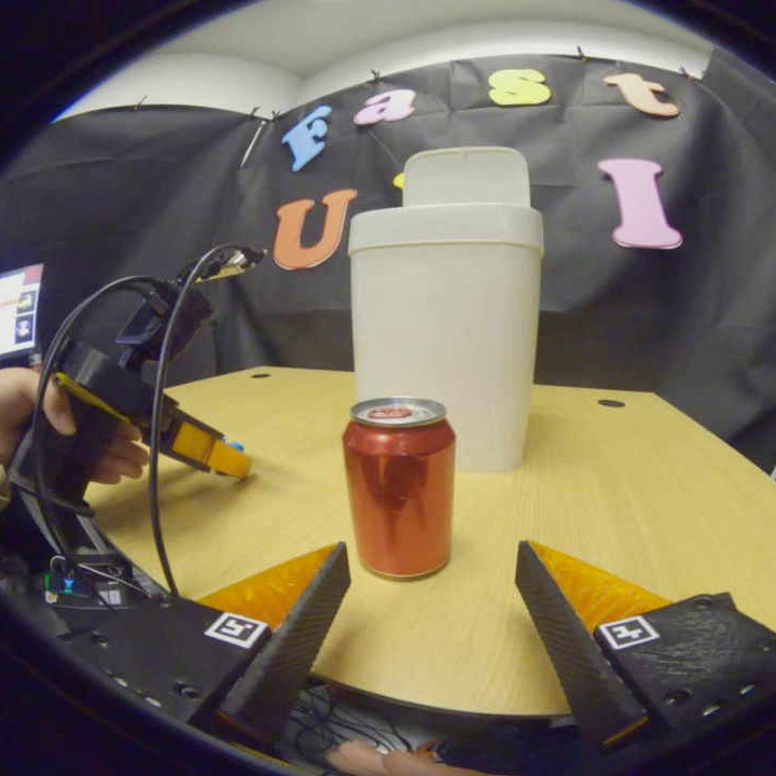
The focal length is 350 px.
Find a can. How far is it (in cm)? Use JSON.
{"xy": [399, 434], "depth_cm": 17.3}
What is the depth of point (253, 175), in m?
0.935
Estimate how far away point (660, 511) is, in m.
0.250
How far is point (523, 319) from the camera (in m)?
0.310
